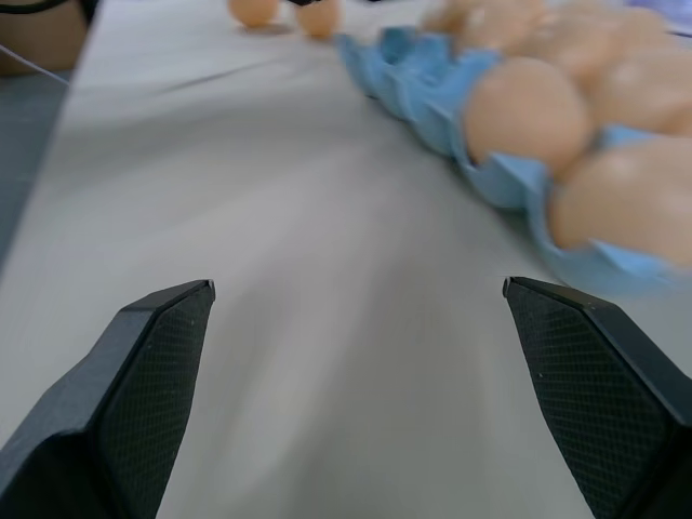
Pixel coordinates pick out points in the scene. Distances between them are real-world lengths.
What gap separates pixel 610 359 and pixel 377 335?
7.7cm

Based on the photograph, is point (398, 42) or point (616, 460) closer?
point (616, 460)

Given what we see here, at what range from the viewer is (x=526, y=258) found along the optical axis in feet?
0.53

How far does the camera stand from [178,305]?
3.20 inches

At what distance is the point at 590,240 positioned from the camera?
0.12 m

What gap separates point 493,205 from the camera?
0.18 meters

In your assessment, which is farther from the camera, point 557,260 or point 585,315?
point 557,260

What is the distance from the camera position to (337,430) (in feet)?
0.37

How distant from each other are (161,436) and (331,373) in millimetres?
61

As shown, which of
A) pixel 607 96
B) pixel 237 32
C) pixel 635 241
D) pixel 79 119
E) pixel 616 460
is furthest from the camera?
pixel 237 32

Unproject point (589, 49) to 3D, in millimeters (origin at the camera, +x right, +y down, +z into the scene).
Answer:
(109, -92, 184)

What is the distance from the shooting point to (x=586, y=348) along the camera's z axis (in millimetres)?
70

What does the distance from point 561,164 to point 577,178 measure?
2.0 cm

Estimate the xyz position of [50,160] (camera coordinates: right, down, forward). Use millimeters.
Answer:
(-151, -51, 219)

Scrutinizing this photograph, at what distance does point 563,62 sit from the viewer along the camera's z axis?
7.30 inches

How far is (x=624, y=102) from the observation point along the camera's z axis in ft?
0.52

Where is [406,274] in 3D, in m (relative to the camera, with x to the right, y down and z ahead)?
(0.024, 0.005, 0.155)

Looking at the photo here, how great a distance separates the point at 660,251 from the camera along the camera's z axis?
0.11 metres

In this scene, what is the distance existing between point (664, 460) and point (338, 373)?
0.08 meters

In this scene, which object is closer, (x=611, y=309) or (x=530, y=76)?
(x=611, y=309)

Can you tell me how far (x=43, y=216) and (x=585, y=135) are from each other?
8.67 inches

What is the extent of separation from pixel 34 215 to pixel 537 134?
0.680 feet

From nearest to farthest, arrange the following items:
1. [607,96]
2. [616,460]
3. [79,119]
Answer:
[616,460]
[607,96]
[79,119]
